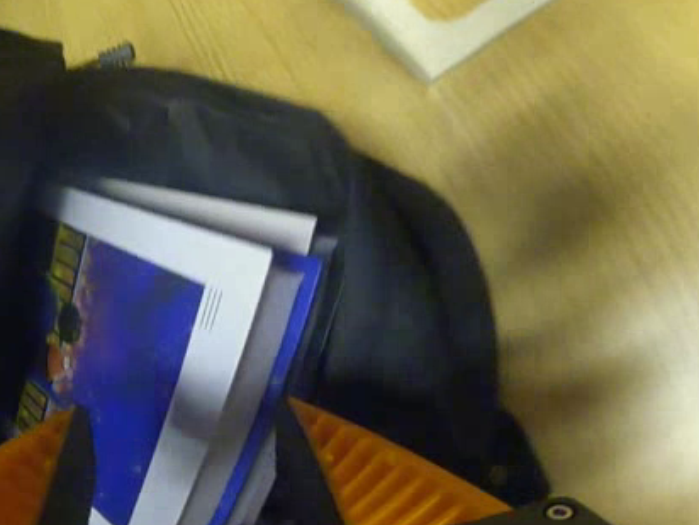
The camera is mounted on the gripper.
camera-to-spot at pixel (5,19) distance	44.6 cm
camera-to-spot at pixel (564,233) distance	20.0 cm
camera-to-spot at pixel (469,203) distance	21.9 cm
